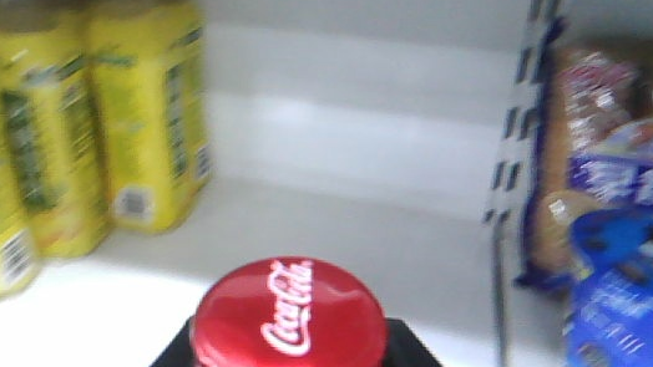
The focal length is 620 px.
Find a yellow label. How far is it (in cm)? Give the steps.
Location: (138, 72)
Edges: (132, 17), (156, 230)
Apparent size = √((156 − 132)² + (230 − 17)²) = 214 px
Physical size ≈ 16.6 cm
Depth = focal length × physical size / apparent size = 620 × 16.6 / 214 = 48.1 cm
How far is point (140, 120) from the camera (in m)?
0.459
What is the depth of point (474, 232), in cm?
53.9
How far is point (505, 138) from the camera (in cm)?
51.8
